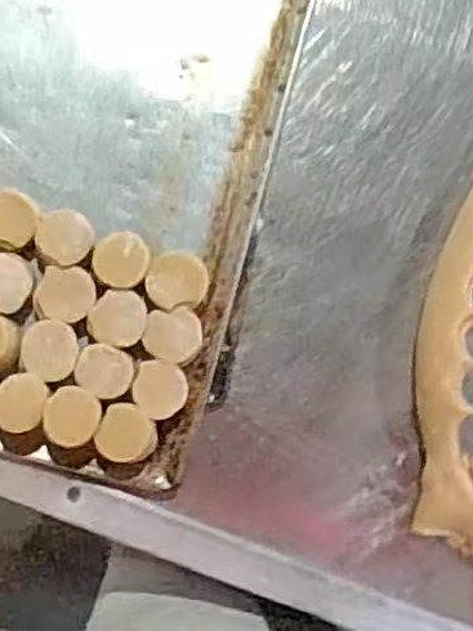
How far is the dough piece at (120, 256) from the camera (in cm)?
45.3
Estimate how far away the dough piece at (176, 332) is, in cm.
45.6
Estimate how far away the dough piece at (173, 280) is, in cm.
45.6
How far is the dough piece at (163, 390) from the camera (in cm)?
45.3
